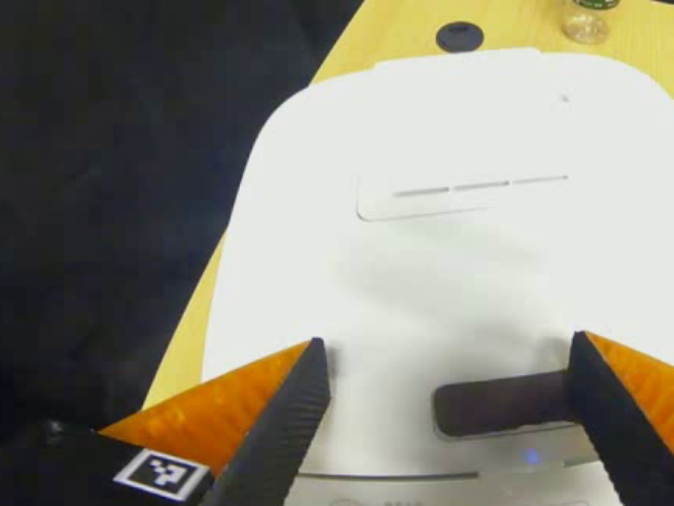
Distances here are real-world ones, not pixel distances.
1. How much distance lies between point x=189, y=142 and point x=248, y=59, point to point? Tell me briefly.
distance from point x=189, y=142 to point x=248, y=59 is roughly 18.4 cm
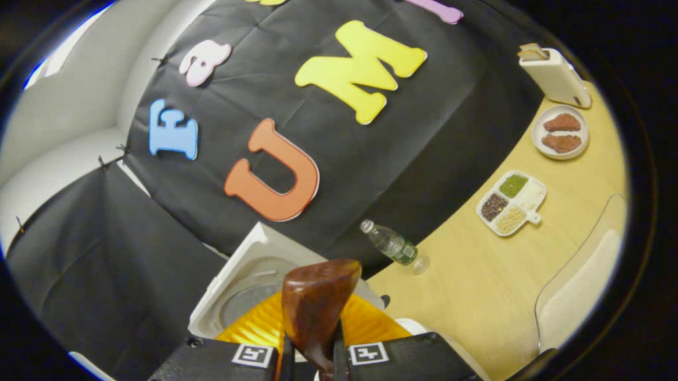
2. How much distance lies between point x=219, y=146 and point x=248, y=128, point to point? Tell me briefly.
distance from point x=219, y=146 to point x=248, y=128 is roughly 13.2 cm
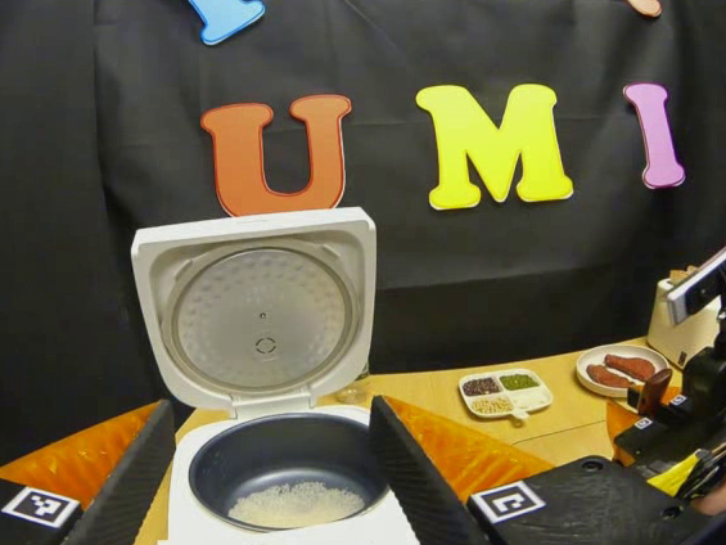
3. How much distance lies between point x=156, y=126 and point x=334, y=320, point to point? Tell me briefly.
distance from point x=156, y=126 to point x=334, y=320 is roughly 64.5 cm
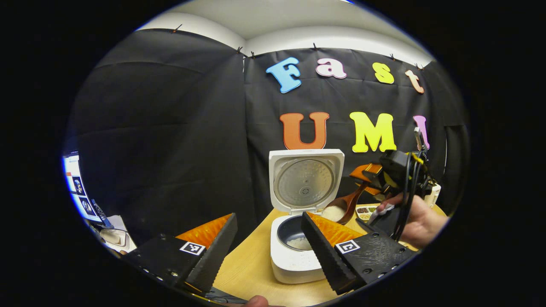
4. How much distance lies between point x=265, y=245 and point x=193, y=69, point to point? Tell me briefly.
distance from point x=265, y=245 to point x=193, y=69 is roughly 100.3 cm
